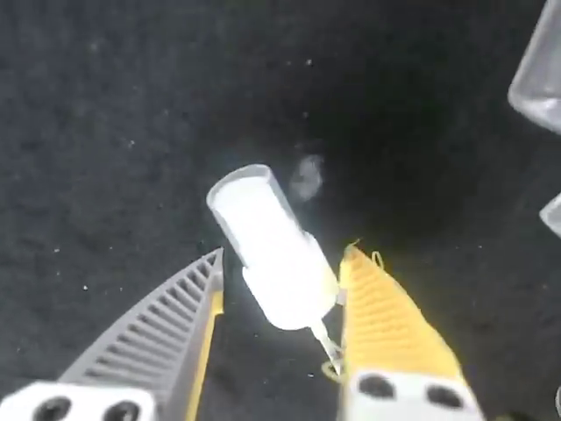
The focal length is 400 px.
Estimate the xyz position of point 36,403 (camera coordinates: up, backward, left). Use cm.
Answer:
(-3.4, -6.7, 3.9)

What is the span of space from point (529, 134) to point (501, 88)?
1.6cm

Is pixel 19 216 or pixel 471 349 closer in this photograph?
pixel 19 216

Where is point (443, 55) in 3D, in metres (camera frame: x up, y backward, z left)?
(0.033, -0.089, -0.038)

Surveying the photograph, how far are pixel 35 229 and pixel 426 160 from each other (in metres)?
0.102

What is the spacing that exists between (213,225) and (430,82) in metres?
0.065

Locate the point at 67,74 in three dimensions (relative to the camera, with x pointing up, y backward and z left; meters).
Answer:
(0.027, -0.083, 0.042)

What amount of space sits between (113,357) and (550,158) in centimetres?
11.7

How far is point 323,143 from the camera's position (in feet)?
0.317

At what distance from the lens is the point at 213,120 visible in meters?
0.091

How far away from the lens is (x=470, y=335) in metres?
0.144

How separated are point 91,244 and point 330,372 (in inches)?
3.86

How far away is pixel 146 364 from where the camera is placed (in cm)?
8.2

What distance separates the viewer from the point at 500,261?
4.89 inches

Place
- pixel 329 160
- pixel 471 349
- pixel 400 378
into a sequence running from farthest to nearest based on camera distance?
pixel 471 349 → pixel 329 160 → pixel 400 378

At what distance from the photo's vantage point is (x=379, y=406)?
7.1cm

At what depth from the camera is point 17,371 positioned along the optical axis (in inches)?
5.33

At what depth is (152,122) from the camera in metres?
0.090

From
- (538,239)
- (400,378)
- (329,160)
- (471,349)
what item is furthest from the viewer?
(471,349)

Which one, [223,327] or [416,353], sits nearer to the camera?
[416,353]

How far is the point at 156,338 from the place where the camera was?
90 mm
